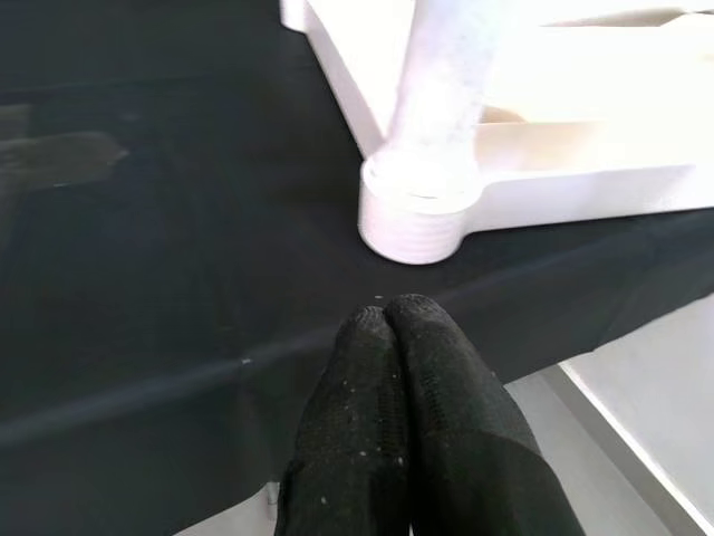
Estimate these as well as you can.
If you measured from the camera, would the point at <113, 231> or the point at <25, 384> be closer? the point at <25, 384>
If you measured from the camera, would the point at <112, 271> or the point at <600, 256> be closer? the point at <112, 271>
If you measured from the camera, would the point at <122, 343> or the point at <573, 379> be closer? the point at <122, 343>
Can you tell how far the point at <611, 388> is from the camera? 82.3 centimetres
